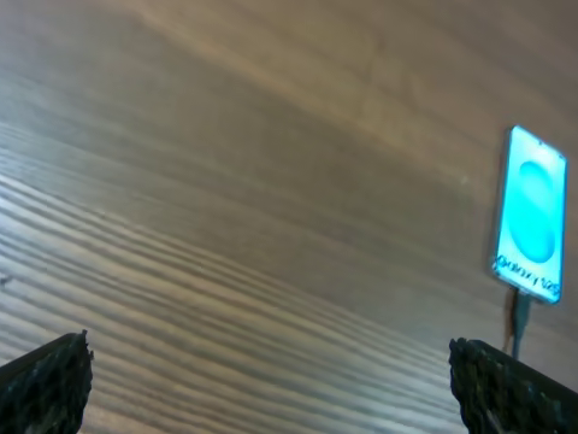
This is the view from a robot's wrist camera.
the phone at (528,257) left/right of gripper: right
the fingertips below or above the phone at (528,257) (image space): below
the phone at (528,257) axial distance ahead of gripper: 191 mm
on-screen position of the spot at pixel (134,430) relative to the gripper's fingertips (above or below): below
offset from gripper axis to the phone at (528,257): right 197 mm; down 90 mm
